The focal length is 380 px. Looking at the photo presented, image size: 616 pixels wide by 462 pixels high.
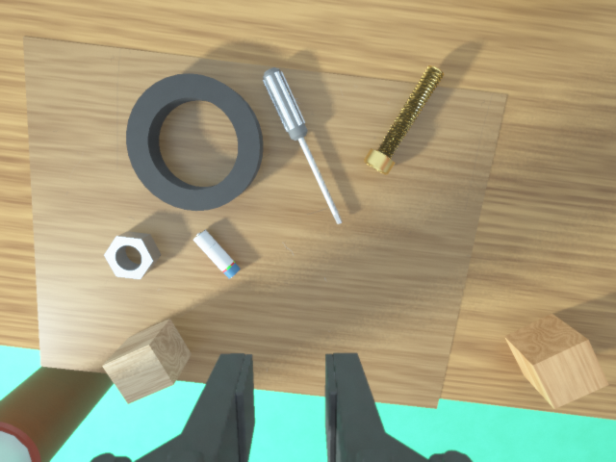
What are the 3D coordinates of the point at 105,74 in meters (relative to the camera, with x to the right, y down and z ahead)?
(-0.176, -0.136, 0.329)

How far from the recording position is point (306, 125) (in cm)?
33.7

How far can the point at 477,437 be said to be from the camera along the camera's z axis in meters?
1.156

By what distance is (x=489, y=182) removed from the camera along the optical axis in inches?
13.68

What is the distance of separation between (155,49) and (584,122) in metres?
0.380

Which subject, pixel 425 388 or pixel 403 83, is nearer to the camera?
pixel 403 83

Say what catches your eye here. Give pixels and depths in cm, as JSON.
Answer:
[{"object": "bolt", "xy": [404, 121], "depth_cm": 31.7}, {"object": "nut", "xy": [124, 262], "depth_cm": 35.9}, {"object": "battery", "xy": [217, 253], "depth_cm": 35.1}, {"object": "screwdriver", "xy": [295, 124], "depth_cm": 32.1}, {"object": "block", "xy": [148, 362], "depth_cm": 33.6}]

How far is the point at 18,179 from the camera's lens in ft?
1.156

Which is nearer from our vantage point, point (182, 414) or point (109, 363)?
point (109, 363)

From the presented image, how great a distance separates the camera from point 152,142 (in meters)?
0.328

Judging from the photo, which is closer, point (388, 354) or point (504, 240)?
point (504, 240)

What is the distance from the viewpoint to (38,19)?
1.053 ft

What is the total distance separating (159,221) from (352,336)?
0.724 feet

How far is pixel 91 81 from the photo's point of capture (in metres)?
0.331

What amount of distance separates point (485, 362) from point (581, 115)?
25.0cm

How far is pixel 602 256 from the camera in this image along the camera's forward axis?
362 mm

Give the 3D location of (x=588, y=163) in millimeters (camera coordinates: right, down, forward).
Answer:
(254, -61, 342)

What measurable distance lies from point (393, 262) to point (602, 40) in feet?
0.842
